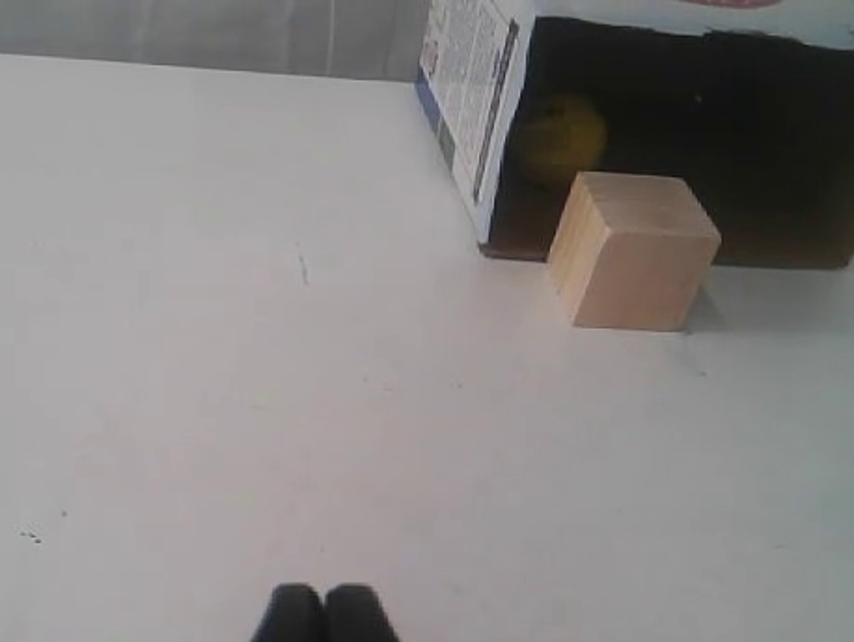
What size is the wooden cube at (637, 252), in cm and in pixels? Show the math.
Actual span ≈ 8.6 cm
Endpoints: (553, 246), (713, 258)
Apparent span = √((713 − 553)² + (258 − 246)²) = 160 px
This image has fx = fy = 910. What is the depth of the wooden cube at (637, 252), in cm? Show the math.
Depth = focal length × actual span / apparent span = 910 × 8.6 / 160 = 48.9 cm
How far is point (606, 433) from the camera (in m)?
0.446
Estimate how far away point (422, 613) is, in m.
0.349
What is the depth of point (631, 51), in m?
0.473
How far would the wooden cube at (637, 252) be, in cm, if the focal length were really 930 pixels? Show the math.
Depth = focal length × actual span / apparent span = 930 × 8.6 / 160 = 50.0 cm
